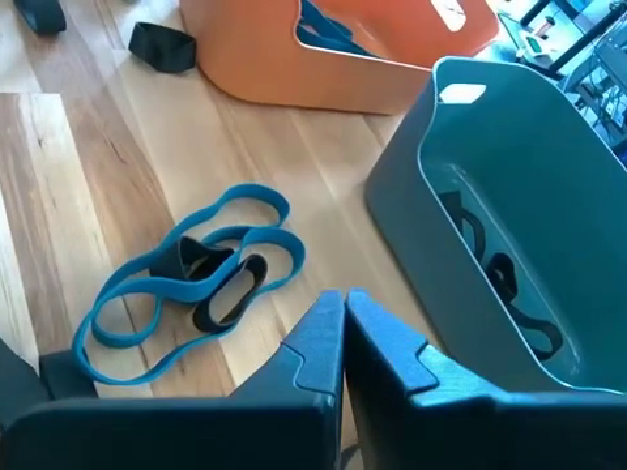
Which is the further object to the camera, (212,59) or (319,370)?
(212,59)

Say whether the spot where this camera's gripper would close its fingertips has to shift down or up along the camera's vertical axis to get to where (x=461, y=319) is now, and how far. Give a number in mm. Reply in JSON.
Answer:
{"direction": "down", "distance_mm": 40}

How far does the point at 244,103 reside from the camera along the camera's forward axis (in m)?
0.358

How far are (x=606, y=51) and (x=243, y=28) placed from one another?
3159 millimetres

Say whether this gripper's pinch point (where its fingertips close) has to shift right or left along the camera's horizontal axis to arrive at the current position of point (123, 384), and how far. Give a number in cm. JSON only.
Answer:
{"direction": "left", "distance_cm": 9.9}

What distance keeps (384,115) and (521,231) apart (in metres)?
0.181

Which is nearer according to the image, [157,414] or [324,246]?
[157,414]

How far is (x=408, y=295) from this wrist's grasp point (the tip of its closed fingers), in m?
0.237

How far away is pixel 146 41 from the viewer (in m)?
0.318

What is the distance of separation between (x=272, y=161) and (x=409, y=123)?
0.110m

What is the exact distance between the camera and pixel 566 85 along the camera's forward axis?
2967mm

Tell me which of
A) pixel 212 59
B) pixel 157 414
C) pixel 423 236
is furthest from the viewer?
pixel 212 59

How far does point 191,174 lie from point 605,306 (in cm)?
36.7

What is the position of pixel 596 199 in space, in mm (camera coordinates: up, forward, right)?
(31, 370, 246)

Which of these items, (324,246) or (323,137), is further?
(323,137)

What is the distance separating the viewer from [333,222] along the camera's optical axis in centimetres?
33.7

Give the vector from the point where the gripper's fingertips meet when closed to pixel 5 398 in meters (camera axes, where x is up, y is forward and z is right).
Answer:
(-0.050, 0.064, -0.138)

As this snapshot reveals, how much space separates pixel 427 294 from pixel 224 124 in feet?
0.675

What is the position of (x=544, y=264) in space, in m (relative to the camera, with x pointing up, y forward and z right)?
(-0.028, 0.407, 0.220)

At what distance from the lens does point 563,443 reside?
0.035 meters

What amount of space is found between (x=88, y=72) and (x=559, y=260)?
42.7 centimetres

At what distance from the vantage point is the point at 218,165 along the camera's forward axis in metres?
0.312

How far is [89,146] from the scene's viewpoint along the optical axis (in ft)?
0.887

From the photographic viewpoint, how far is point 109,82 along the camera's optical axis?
0.991ft

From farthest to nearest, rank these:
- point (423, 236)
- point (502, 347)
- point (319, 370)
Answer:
point (423, 236) → point (502, 347) → point (319, 370)

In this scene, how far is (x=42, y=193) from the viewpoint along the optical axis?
0.241m

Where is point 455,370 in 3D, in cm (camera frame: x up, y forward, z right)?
(-2.1, 6.6, 2.2)
